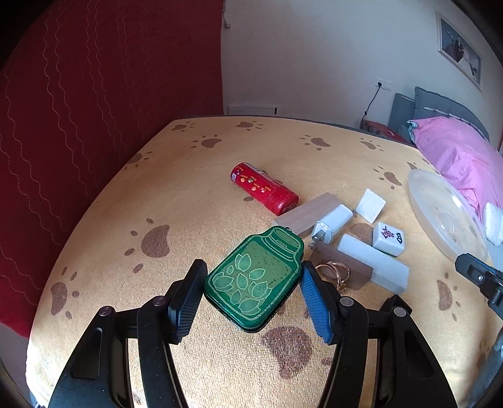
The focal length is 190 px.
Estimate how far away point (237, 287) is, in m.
0.10
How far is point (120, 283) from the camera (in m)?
0.15
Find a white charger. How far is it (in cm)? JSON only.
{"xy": [325, 230], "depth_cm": 17.3}
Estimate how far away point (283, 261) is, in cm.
10.7
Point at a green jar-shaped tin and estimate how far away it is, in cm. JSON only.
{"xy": [252, 282], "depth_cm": 9.9}
